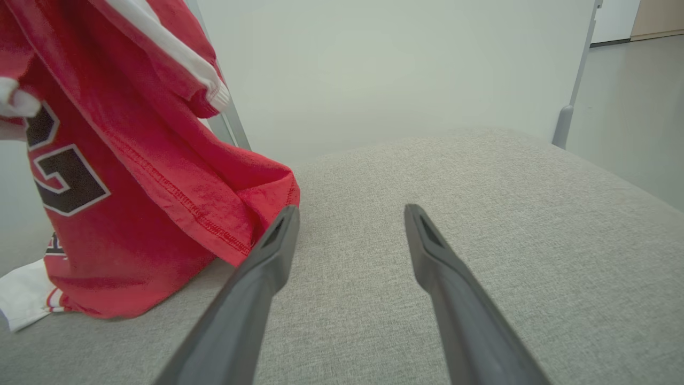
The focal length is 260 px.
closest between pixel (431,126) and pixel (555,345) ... Pixel (555,345)
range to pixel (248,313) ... 2.5 in
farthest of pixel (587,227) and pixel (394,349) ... Pixel (587,227)
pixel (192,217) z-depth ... 7.2 in
